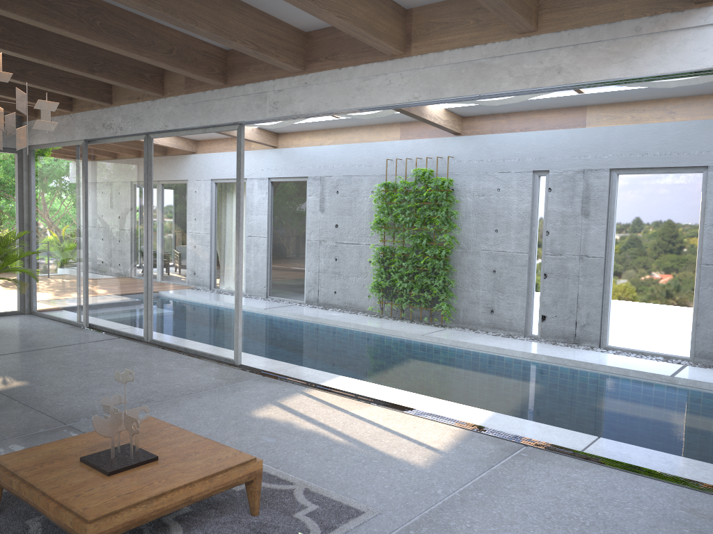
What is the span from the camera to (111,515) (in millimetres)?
2833

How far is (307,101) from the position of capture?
238 inches

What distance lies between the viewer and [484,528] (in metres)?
3.49

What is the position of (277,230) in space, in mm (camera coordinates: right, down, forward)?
(-1611, -745, 12586)

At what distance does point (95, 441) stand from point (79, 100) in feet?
21.5

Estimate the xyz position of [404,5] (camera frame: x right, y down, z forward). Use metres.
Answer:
(0.40, -2.19, 5.16)

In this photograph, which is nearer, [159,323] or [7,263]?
[159,323]

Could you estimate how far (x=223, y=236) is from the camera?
23.4 feet

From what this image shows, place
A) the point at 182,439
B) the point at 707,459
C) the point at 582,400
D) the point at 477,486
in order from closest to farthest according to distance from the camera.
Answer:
the point at 182,439, the point at 477,486, the point at 707,459, the point at 582,400

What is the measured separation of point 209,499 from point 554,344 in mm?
6292

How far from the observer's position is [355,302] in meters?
11.3

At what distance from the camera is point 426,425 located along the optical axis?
522cm

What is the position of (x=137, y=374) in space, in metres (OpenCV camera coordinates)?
(-2.33, 1.15, 6.58)

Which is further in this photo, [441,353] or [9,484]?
[441,353]

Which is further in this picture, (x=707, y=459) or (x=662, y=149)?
(x=662, y=149)

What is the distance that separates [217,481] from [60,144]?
766cm

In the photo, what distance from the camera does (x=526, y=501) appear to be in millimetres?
3837

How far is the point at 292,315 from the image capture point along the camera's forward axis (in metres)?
10.9

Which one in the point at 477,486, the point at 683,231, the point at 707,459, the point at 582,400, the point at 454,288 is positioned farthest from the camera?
the point at 454,288

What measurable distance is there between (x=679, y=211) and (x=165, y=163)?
6597mm

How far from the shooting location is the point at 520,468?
4.34 metres

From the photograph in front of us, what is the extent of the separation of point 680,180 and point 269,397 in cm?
587

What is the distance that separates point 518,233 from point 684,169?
236 cm
